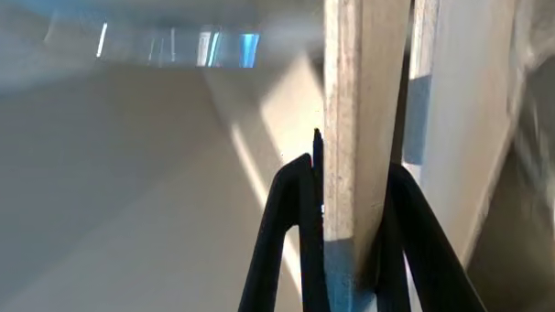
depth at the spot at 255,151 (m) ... 0.848
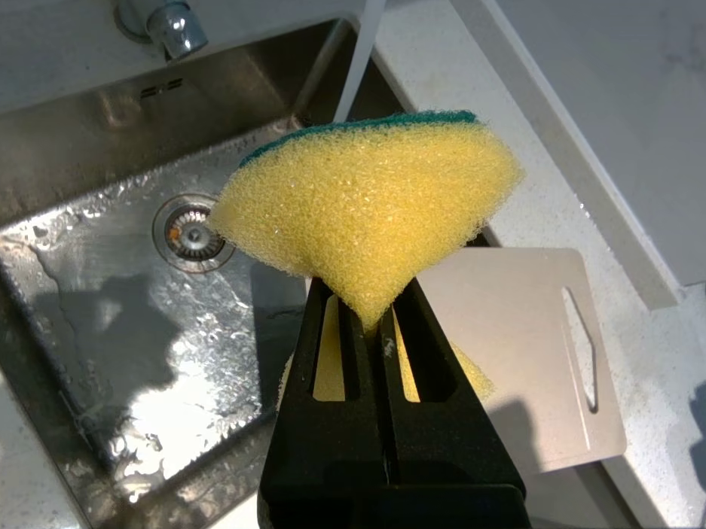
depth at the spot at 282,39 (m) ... 0.527
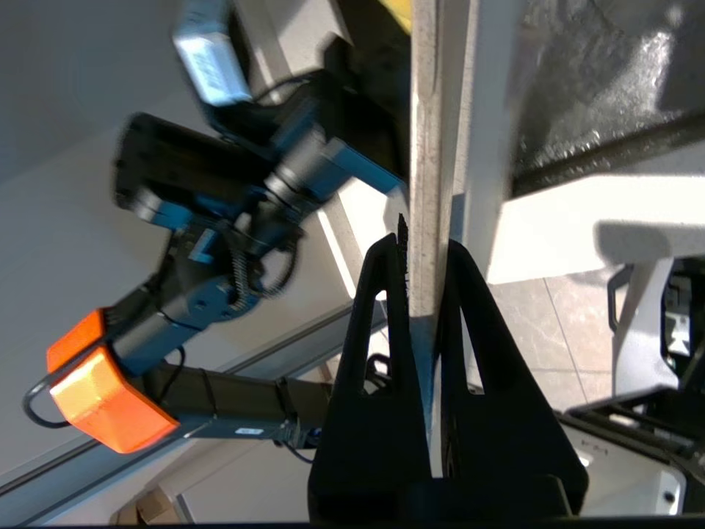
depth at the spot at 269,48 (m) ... 0.871
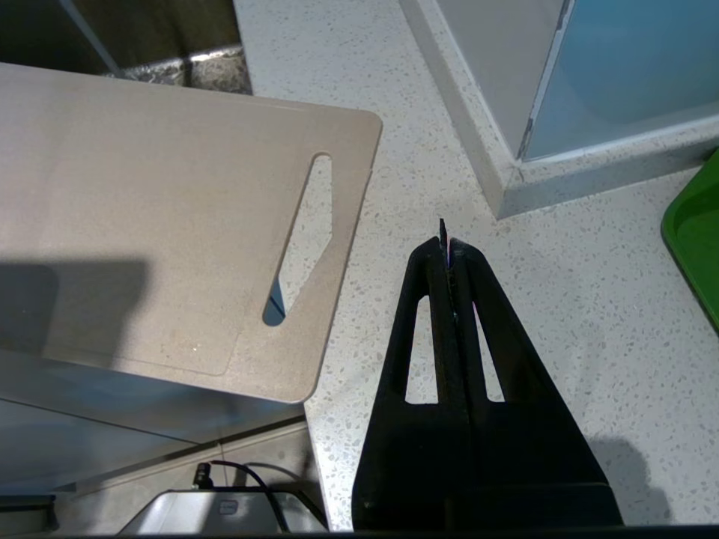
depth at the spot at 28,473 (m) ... 1.038
